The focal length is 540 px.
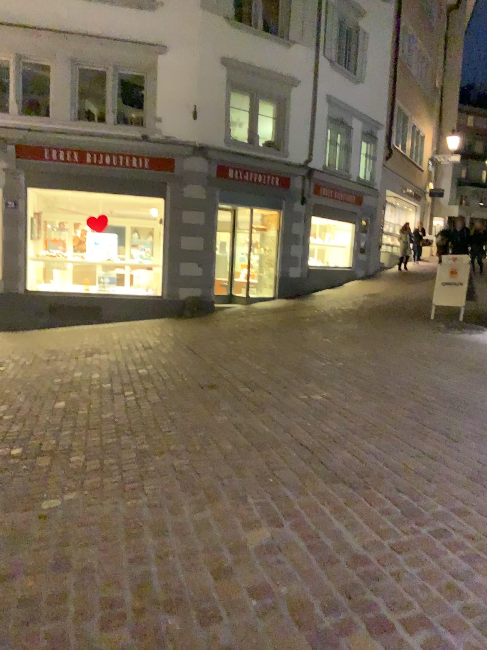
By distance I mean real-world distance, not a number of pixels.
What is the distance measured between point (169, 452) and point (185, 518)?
972 mm

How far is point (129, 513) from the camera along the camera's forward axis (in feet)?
8.89

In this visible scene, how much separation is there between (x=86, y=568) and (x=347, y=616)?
3.56 ft

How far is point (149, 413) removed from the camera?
14.9ft

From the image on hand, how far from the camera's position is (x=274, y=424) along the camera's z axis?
13.2 ft

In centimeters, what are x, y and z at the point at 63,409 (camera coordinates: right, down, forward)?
(-162, 82, 485)

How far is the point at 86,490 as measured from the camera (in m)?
3.03

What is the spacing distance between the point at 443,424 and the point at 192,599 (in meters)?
2.44

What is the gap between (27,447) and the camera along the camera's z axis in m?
3.87

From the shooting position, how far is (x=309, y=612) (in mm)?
1889

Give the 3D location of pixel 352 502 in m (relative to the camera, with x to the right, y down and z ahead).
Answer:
(0.55, 0.92, 2.67)

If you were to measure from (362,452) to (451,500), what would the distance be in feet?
2.50

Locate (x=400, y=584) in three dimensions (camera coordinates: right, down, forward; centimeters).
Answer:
(59, 99, 200)

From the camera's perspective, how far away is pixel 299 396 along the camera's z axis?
4.77m

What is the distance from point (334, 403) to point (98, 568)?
2647 millimetres

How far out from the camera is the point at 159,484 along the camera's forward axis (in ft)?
9.94

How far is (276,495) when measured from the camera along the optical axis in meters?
2.81
